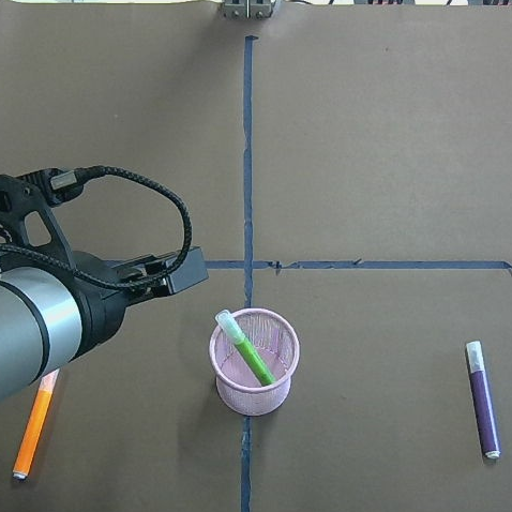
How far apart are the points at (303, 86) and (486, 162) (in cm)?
25.8
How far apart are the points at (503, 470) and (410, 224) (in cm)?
31.6
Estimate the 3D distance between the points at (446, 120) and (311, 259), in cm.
27.3
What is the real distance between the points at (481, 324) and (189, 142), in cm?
43.0
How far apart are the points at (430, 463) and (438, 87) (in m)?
0.505
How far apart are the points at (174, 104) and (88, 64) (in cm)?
13.3
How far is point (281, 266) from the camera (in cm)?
89.5
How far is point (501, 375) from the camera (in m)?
0.853
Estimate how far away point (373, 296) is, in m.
0.885
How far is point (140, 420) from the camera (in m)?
0.830
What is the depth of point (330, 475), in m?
0.809
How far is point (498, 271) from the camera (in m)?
0.896
